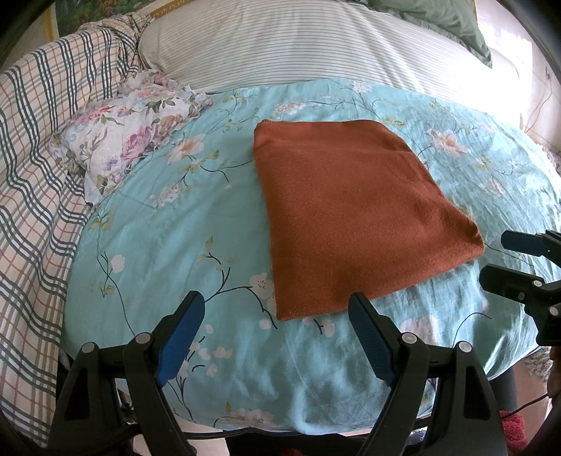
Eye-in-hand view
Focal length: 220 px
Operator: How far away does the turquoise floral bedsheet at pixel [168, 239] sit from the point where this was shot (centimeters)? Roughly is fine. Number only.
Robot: 26
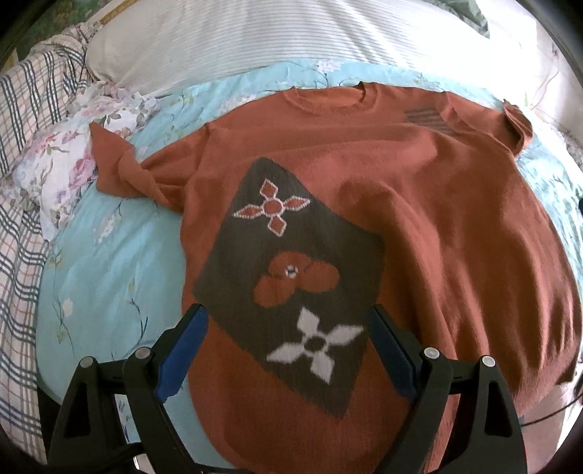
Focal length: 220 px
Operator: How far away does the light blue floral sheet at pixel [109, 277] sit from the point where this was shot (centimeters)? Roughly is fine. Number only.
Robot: 21
